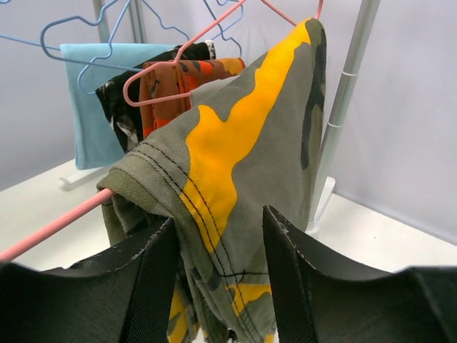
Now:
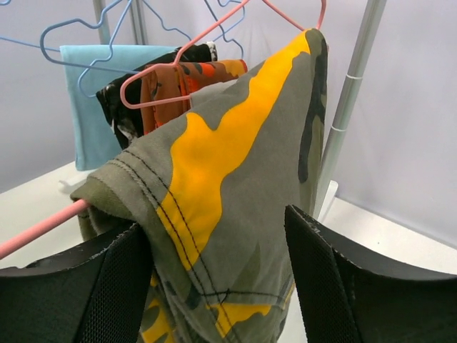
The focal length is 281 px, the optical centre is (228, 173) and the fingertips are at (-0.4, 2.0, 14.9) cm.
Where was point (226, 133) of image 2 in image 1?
[235, 124]
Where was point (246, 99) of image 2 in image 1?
[253, 90]
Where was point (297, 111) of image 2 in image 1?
[298, 101]
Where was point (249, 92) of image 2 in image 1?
[255, 83]
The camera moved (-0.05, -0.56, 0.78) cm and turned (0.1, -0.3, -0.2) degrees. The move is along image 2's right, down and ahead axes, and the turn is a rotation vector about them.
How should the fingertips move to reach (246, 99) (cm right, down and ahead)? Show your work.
Match in image 1: (253, 90)
Lens distortion: small
Corrected for the turn = (253, 90) rotated by (-0.1, 0.3, 0.2) degrees = (255, 91)
Disparity in x = 255 - 246 = 9 px, too small to triangulate
Depth by eye ≈ 17.3 cm
Right of the camera = (x - centre x) × depth / focal length = (246 - 228) × 17.3 / 281 = 1.1 cm
Down from the camera = (y - centre y) × depth / focal length = (99 - 173) × 17.3 / 281 = -4.6 cm
Offset = (right, down, depth) - fingertips = (1.1, -4.6, 17.3) - (-0.4, 2.0, 14.9) = (1.5, -6.6, 2.4) cm
If I closed now, would that point be between the fingertips? no
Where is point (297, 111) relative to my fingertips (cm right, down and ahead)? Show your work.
Match in image 1: (298, 101)
Lens distortion: small
Corrected for the turn = (298, 101) rotated by (-0.1, 0.3, 0.2) degrees = (300, 102)
Disparity in y = 102 - 111 = -9 px, too small to triangulate
Depth by eye ≈ 20.4 cm
Right of the camera = (x - centre x) × depth / focal length = (297 - 228) × 20.4 / 281 = 5.0 cm
Down from the camera = (y - centre y) × depth / focal length = (111 - 173) × 20.4 / 281 = -4.5 cm
Offset = (right, down, depth) - fingertips = (5.0, -4.5, 20.4) - (-0.4, 2.0, 14.9) = (5.4, -6.5, 5.5) cm
If I closed now, would that point be between the fingertips? no
